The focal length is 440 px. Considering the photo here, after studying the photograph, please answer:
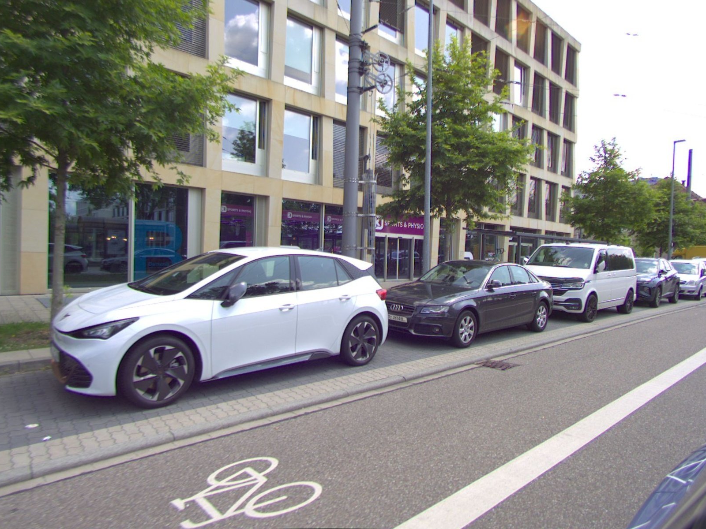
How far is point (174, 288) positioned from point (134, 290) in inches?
31.4

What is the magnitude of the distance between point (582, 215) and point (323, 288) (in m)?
23.2

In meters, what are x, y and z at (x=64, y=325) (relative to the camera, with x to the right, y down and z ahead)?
(-2.80, 0.57, 4.11)

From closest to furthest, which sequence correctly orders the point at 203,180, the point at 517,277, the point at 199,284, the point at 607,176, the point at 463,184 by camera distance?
the point at 199,284, the point at 517,277, the point at 463,184, the point at 203,180, the point at 607,176

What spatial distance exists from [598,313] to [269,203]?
1175cm

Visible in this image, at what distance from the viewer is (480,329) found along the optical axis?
25.8 ft

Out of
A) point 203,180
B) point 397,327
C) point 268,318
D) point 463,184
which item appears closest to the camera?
point 268,318

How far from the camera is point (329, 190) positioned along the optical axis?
19.3 meters

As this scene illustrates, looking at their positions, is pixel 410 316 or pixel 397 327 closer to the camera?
pixel 410 316

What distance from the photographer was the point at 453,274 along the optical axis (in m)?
9.80

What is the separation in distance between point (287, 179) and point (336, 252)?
1197 cm

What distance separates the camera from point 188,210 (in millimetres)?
15301

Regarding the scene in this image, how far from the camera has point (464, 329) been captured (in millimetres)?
7449

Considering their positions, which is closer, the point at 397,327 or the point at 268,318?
the point at 268,318

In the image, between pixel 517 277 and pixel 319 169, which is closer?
pixel 517 277

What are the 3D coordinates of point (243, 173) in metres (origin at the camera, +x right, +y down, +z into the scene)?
(-4.16, -3.34, 16.38)

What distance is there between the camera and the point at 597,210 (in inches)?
971

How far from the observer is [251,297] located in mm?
4874

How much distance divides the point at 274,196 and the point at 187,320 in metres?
13.5

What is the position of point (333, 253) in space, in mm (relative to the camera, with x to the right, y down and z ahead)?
(-277, -143, 5946)

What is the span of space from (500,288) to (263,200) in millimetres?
11493

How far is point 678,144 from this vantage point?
91.8ft

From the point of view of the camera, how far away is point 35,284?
39.6 feet
